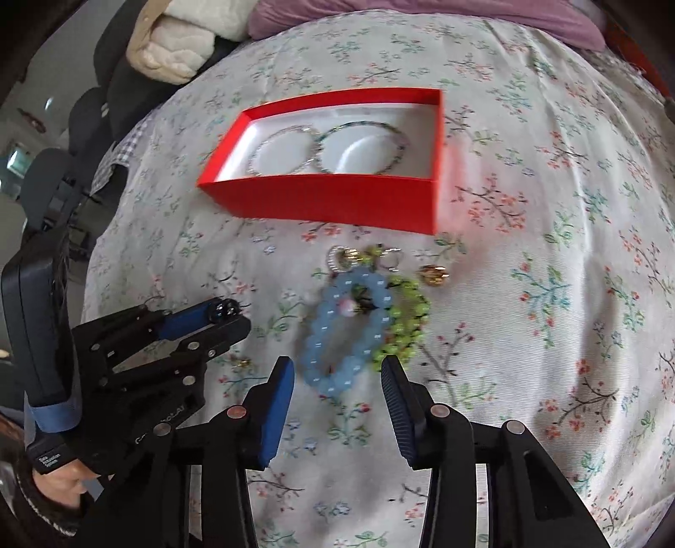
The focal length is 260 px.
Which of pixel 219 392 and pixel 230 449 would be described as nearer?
pixel 230 449

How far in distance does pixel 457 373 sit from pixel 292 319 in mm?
110

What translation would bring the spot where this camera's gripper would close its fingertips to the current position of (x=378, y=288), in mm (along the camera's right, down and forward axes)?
(23, -41, 26)

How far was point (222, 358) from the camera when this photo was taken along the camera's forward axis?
185mm

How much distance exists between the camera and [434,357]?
136 mm

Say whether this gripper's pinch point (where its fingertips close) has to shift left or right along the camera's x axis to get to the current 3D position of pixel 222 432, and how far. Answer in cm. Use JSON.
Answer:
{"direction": "left", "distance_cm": 3.6}

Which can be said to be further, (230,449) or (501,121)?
(501,121)

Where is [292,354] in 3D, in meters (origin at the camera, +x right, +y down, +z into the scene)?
(-0.031, 0.038, 0.169)

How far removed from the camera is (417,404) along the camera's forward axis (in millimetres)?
76

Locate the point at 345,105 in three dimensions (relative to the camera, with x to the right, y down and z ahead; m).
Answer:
(0.006, -0.151, 0.164)

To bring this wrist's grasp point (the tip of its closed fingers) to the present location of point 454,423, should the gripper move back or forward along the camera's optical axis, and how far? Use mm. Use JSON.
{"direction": "back", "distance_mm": 66}

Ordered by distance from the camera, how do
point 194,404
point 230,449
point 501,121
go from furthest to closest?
1. point 501,121
2. point 194,404
3. point 230,449

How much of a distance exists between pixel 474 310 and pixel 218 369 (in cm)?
18.5

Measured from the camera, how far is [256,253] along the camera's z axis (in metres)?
0.20

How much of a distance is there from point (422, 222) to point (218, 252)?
17.0 cm

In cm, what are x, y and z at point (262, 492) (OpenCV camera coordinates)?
(-5.3, 13.7, 13.8)

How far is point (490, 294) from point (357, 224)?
10.3cm

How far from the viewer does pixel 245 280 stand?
0.20 m

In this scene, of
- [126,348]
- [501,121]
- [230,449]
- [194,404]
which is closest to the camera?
[230,449]

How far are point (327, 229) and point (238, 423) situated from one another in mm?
150

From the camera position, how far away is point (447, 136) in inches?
6.89

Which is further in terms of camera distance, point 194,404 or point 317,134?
point 317,134

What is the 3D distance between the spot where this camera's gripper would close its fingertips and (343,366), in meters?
0.02

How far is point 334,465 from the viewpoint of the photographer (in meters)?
0.13

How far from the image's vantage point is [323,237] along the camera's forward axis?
18.5 centimetres

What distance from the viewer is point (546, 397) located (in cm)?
10.8

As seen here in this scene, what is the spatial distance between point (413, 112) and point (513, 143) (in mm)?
95
